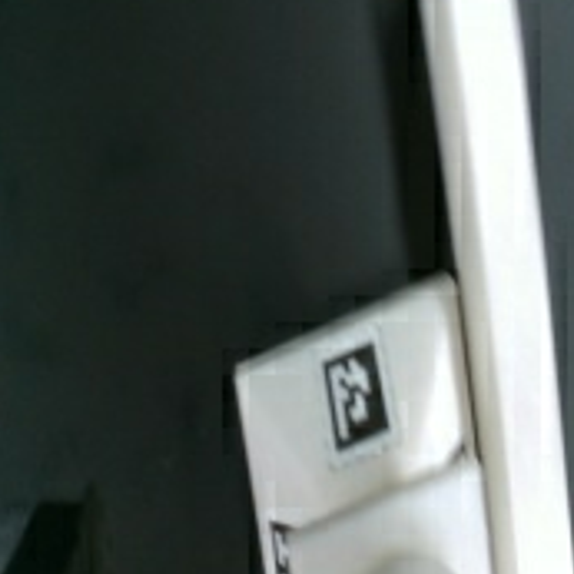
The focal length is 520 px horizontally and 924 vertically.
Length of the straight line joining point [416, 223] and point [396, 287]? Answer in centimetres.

1.6 cm

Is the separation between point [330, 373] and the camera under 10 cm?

no

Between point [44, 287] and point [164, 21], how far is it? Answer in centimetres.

7.3 cm

